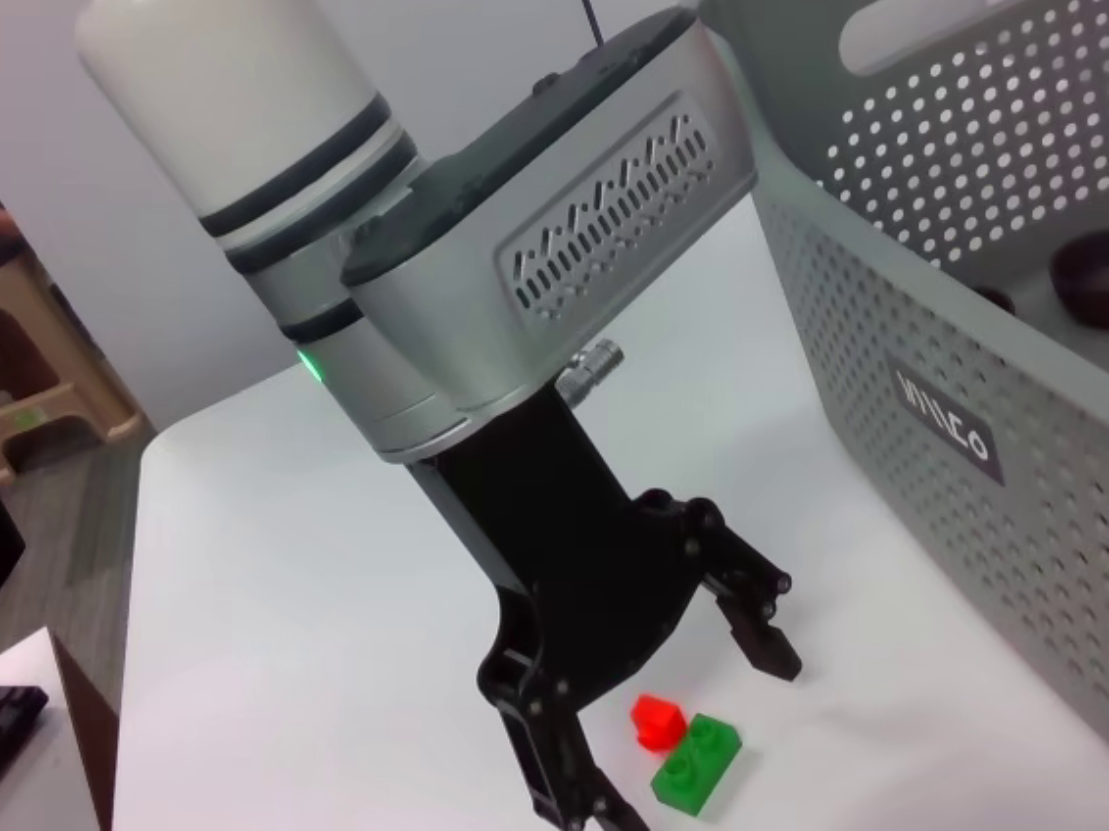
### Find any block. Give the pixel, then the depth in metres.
x=657, y=722, 0.41 m

